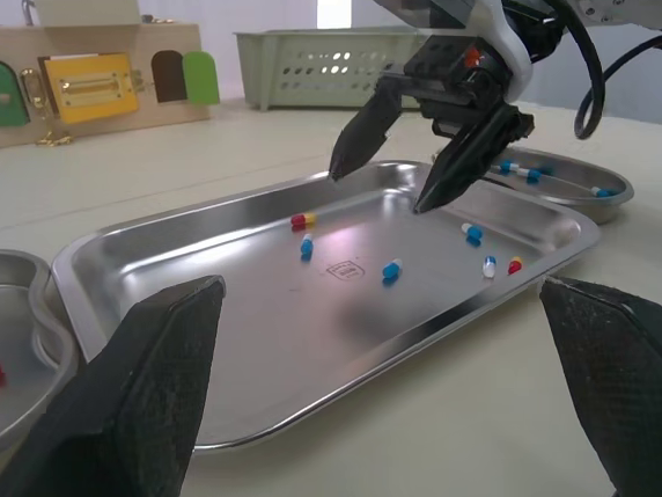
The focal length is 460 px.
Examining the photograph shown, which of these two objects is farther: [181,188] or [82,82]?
[82,82]

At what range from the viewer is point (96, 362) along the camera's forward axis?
2.54 inches

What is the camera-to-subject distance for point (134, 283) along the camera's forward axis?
0.917 ft

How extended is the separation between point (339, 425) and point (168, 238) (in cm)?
19.3

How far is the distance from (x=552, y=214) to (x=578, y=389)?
250mm

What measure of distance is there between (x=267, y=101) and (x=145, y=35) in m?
0.198

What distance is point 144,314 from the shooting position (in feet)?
0.246

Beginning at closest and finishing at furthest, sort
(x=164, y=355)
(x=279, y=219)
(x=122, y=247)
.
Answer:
(x=164, y=355) < (x=122, y=247) < (x=279, y=219)

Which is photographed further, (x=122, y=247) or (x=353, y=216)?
(x=353, y=216)

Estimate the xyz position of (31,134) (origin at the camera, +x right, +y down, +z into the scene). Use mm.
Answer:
(-371, -141, 572)

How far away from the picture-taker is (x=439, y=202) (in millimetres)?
239

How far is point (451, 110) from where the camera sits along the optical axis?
26.5 centimetres

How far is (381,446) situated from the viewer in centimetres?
16.6

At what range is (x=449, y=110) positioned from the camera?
10.52 inches

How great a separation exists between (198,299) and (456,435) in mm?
127

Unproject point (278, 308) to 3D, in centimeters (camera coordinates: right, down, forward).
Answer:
(-2.9, 3.3, 25.3)

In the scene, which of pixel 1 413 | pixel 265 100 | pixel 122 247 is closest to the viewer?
pixel 1 413

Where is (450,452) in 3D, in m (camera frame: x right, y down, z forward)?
(0.044, 0.074, 0.164)

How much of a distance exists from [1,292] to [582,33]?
35.4 cm

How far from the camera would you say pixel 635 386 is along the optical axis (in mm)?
69

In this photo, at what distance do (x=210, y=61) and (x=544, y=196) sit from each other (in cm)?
50.5

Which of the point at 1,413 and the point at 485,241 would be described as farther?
the point at 485,241

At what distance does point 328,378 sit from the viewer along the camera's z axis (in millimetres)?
174
